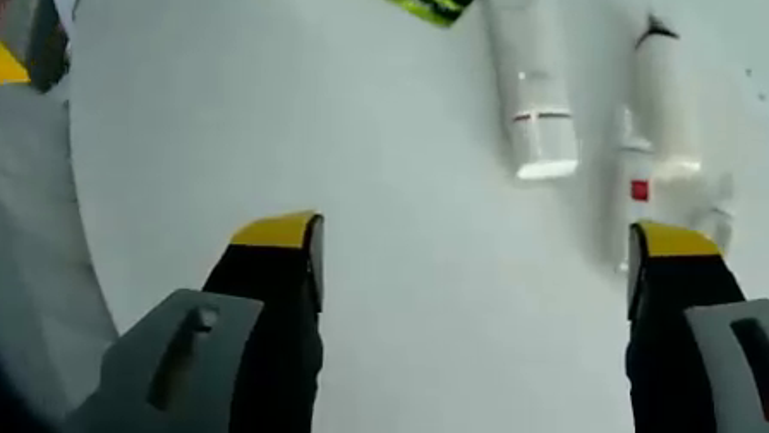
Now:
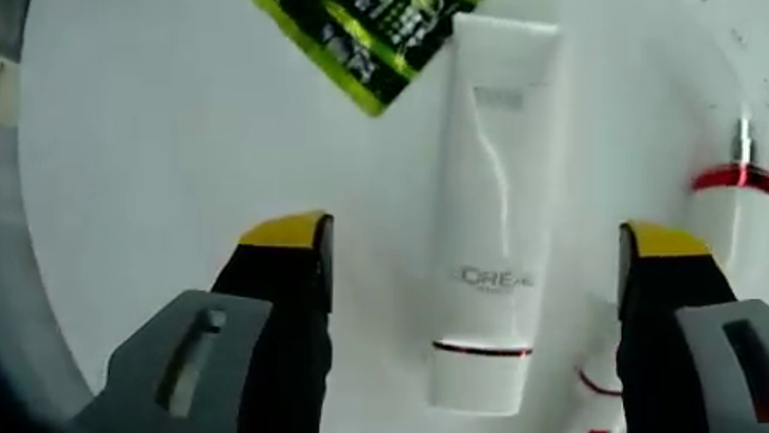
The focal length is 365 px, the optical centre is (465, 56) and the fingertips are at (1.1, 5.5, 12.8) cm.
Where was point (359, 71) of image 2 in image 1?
[432, 8]
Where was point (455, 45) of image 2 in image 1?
out of view
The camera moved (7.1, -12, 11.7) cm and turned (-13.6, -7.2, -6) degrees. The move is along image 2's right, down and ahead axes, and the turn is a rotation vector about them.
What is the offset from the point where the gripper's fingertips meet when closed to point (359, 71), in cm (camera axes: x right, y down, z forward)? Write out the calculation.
In image 1: (432, 8)
Lens distortion: small
Without the rotation = (432, 8) rotated by (13.6, 7.2, 6) degrees = (488, -85)
Shift in y = -85 - 71 = -156 px
Pixels from centre = -85 - 56 = -141 px
Depth = (focal length · move down - pixels from centre · move ahead) / shift = (365 · (-12) - (-141) · 11.7) / (-156) = (-4380 - (-1649.7)) / (-156) = -2730.3 / (-156) = 17.5 cm
Right of the camera = (x - centre x) · depth / focal length = (359 - 465) · 17.5 / 365 = -5.1 cm
Down from the camera = (y - centre y) · depth / focal length = (71 - 56) · 17.5 / 365 = 0.7 cm
Offset = (right, down, depth) - fingertips = (-5.1, 0.7, 17.5) - (1.1, 5.5, 12.8) = (-6.2, -4.8, 4.7) cm
Between the fingers? no
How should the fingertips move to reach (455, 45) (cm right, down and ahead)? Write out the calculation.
In image 1: out of view, so can't triangulate
Depth ≈ 18.2 cm
Right of the camera = (x - centre x) · depth / focal length = (455 - 465) · 18.2 / 365 = -0.5 cm
Down from the camera = (y - centre y) · depth / focal length = (45 - 56) · 18.2 / 365 = -0.5 cm
Offset = (right, down, depth) - fingertips = (-0.5, -0.5, 18.2) - (1.1, 5.5, 12.8) = (-1.6, -6.0, 5.4) cm
Between the fingers? no
